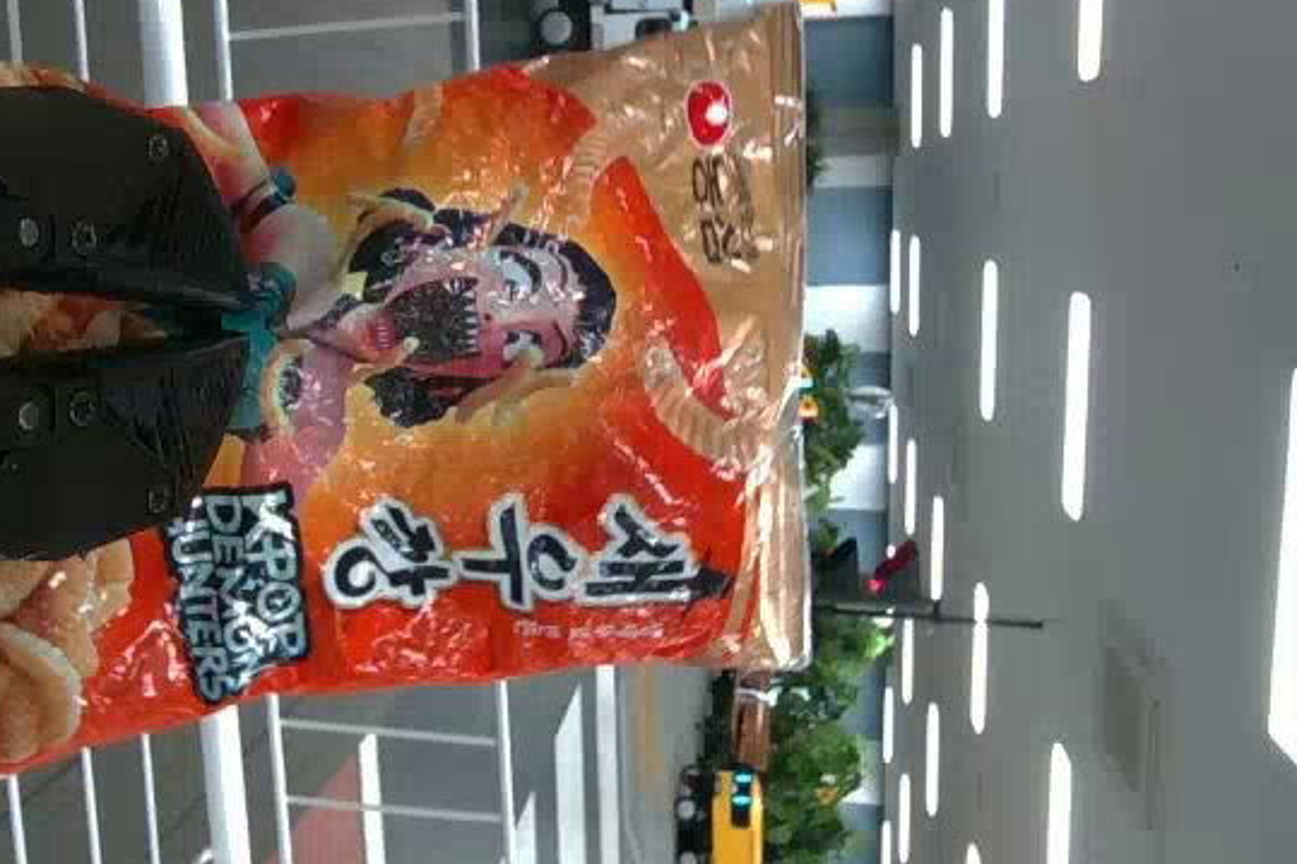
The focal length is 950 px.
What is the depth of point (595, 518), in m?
0.223
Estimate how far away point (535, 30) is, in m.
4.163
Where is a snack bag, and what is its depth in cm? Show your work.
Location: (506, 456)
Edges: (321, 95), (411, 682)
Size in the image = sqrt((411 - 321)**2 + (682 - 95)**2) = 594 px
Real size ~ 14.2 cm
Depth = focal length * real size / size in the image = 950 * 14.2 / 594 = 22.7 cm
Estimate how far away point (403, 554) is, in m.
0.224
